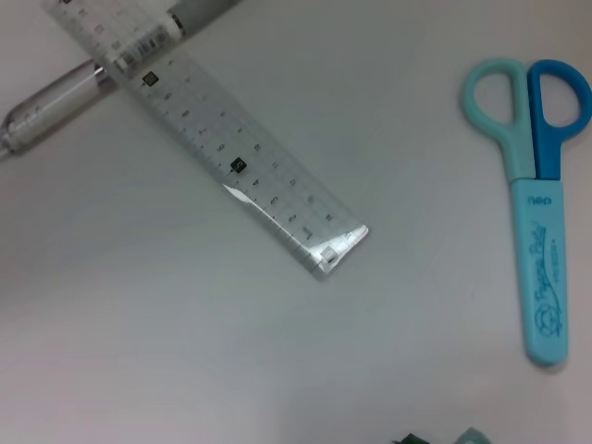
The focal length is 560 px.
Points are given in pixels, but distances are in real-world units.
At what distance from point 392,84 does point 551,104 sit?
0.215 ft

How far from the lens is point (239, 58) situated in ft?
0.777

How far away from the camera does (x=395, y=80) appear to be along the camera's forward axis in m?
0.234

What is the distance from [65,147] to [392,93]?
0.133m

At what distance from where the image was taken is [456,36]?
24.1 cm

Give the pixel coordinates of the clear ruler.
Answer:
(232,157)

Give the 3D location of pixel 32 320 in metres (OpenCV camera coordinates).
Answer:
(-0.096, 0.035, 0.202)

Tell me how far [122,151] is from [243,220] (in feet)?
0.185

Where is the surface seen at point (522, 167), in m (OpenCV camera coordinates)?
(0.085, -0.022, 0.219)

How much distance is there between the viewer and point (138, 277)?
0.671 ft

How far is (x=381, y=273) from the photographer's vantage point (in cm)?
20.7

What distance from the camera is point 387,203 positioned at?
21.6 centimetres

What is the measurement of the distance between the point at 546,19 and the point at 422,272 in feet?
0.419

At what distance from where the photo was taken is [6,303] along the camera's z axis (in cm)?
20.4

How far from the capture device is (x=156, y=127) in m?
0.224
